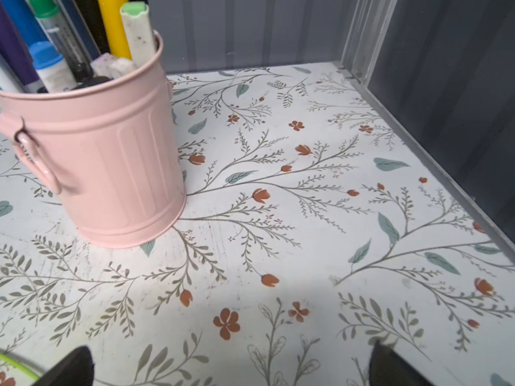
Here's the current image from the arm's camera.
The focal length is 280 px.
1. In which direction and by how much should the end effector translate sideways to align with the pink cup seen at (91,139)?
7.0 cm to the left
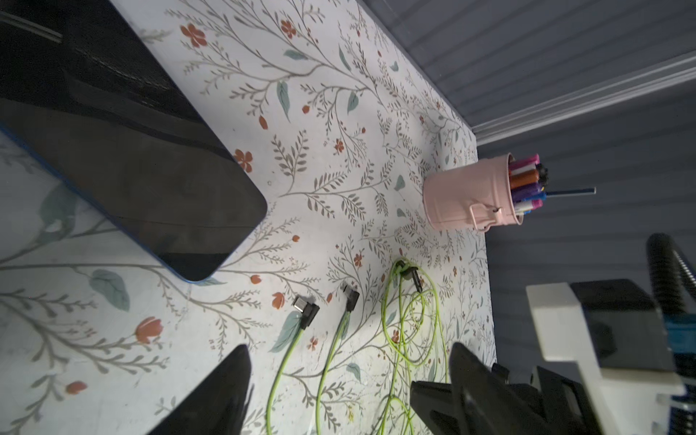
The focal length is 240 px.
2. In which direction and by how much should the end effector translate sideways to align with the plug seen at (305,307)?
3.4 cm to the left
